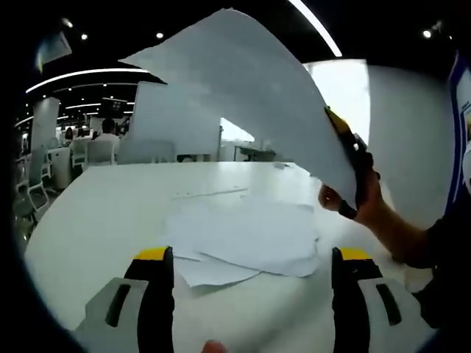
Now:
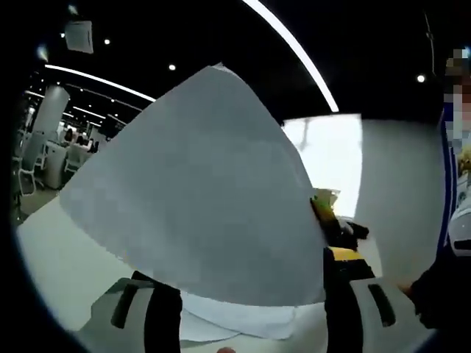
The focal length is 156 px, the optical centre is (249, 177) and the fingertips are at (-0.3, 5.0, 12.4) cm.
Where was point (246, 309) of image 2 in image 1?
[267, 247]
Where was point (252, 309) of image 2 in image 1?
[273, 246]
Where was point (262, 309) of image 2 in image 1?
[283, 246]
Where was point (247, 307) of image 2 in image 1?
[268, 245]
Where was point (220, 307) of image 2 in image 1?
[240, 248]
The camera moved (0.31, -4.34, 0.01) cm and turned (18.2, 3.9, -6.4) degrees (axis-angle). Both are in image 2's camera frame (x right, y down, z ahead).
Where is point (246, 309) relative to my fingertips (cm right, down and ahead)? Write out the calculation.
Same point in image 1: (267, 247)
Lens distortion: too large to triangulate
Depth ≈ 21.3 cm
Right of the camera ≈ -0.6 cm
Down from the camera ≈ 25.1 cm
Offset = (right, down, depth) − fingertips = (-0.6, 25.1, 21.3) − (-0.3, 5.0, 12.4) = (-0.3, 20.1, 8.9) cm
Between the fingers? no
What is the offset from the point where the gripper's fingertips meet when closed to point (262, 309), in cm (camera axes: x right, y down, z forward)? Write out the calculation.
Same point in image 1: (283, 246)
Lens distortion: too large to triangulate
Depth ≈ 21.9 cm
Right of the camera ≈ 2.6 cm
Down from the camera ≈ 25.9 cm
Offset = (right, down, depth) − fingertips = (2.6, 25.9, 21.9) − (-0.3, 5.0, 12.4) = (2.9, 20.9, 9.5) cm
Between the fingers? no
